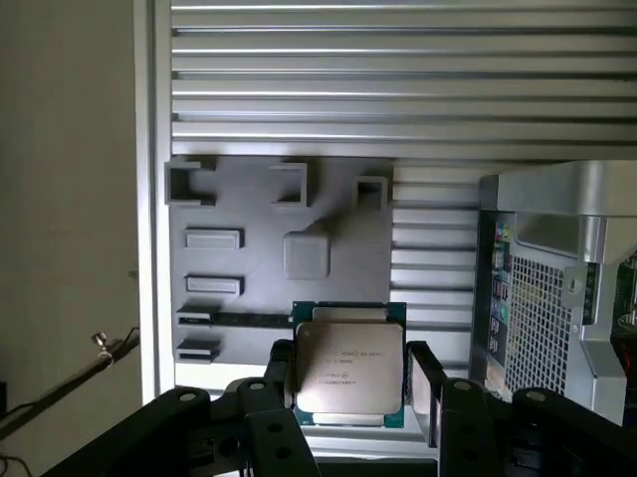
Question: How far are the surface at column 117, row 224 and the surface at column 462, row 157 from each other?
Answer: Roughly 44.4 inches

Question: How far from the camera would you say the surface at column 117, row 224 is?
Answer: Roughly 47.4 inches

Question: Compute the norm of the vector from the surface at column 577, row 174 to the surface at column 242, row 323.
Answer: Roughly 11.1 inches

Question: Can you tell me whether the surface at column 577, row 174 or the surface at column 244, row 149 is closer to the camera?
Answer: The surface at column 577, row 174

Question: In this picture, how far from the camera is the surface at column 462, row 157?
Answer: Roughly 14.3 inches

Question: Work out how far the surface at column 552, row 318 is from the camera's viewpoint.
Answer: Roughly 9.9 inches

Question: Between the surface at column 242, row 323 and the surface at column 32, row 433, what's closest to the camera?
Answer: The surface at column 242, row 323

